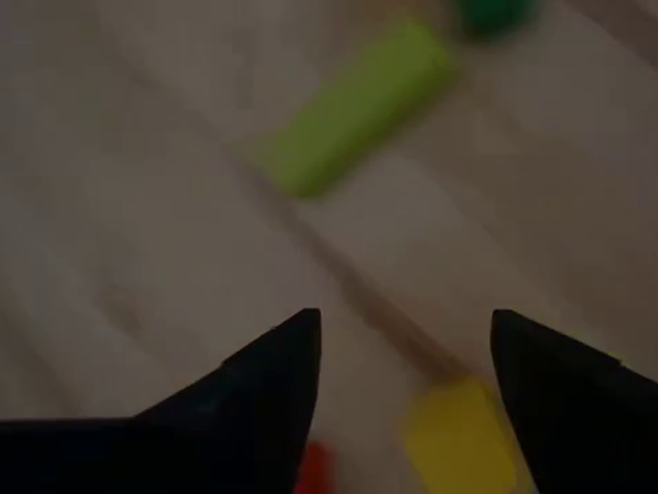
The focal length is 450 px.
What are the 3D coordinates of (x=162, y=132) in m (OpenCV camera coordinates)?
(-0.069, -0.048, 0.193)

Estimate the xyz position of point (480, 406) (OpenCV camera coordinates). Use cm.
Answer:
(5.0, 5.3, 14.4)

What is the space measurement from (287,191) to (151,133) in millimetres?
72

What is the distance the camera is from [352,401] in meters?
0.172

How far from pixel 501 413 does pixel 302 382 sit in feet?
0.315

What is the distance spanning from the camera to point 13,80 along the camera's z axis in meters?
0.214

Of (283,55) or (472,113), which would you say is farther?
(283,55)

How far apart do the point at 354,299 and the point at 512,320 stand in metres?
0.083

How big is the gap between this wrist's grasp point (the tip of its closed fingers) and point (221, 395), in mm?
55

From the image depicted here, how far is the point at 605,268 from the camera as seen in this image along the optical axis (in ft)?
0.474

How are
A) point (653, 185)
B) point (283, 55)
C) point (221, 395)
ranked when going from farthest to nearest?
1. point (283, 55)
2. point (653, 185)
3. point (221, 395)

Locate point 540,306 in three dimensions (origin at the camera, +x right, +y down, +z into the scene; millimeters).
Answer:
(75, 21, 151)

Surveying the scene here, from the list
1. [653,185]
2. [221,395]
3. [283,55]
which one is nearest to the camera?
[221,395]

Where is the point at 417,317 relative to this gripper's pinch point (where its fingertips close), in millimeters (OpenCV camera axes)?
(13, 7, 56)

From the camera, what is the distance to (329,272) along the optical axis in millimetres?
173

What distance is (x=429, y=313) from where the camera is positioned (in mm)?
162

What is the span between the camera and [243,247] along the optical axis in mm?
183

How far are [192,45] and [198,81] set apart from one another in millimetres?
15

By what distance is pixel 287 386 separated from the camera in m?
0.076

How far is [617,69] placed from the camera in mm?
142

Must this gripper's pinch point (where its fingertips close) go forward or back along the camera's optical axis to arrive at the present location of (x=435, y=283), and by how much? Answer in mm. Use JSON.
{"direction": "forward", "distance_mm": 54}

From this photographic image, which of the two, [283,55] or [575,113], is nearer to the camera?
[575,113]

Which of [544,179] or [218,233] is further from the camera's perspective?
[218,233]

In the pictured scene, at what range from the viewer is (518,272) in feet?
0.501

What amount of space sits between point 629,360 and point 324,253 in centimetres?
11.4

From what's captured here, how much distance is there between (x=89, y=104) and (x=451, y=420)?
7.70 inches

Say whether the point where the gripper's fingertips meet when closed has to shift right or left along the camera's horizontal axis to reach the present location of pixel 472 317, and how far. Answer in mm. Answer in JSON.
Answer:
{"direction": "right", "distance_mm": 32}
